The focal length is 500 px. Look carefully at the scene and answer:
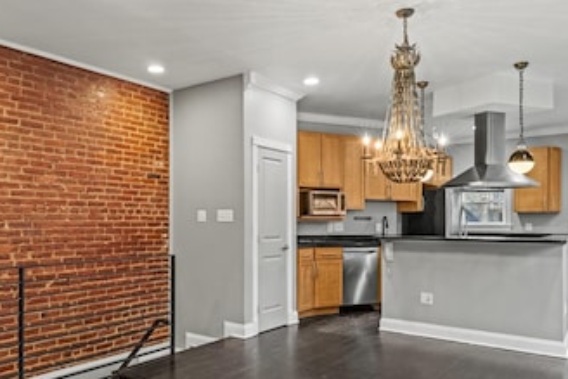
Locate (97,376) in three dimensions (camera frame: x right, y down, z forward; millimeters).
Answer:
(-1772, 1781, 4465)

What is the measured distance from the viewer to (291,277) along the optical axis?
5.70 metres

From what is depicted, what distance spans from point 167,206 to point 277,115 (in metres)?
1.57

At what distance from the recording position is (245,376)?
367 centimetres

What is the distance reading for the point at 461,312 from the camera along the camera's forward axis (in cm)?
495

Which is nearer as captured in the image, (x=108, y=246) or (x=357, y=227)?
(x=108, y=246)

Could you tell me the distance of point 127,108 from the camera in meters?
4.98

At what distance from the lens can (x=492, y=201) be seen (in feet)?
28.7

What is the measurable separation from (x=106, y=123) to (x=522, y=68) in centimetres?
401

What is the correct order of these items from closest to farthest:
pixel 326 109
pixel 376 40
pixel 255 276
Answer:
pixel 376 40 < pixel 255 276 < pixel 326 109

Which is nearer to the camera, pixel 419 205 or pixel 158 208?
pixel 158 208

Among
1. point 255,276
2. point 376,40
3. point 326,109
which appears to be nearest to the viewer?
point 376,40

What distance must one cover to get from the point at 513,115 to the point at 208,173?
451 cm

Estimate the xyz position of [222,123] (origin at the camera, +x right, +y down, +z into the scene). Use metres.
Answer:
(-0.65, -0.66, 5.14)

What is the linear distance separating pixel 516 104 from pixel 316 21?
9.35 feet

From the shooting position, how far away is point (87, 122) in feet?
15.0

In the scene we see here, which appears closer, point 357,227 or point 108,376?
point 108,376

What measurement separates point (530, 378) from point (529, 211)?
5.01 m

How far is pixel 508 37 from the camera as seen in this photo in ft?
14.4

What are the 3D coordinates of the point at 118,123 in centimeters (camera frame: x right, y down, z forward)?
(-166, -65, 488)

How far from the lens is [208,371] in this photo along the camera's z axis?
12.3 ft

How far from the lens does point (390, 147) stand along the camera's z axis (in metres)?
3.76

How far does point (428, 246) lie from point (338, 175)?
6.67 ft
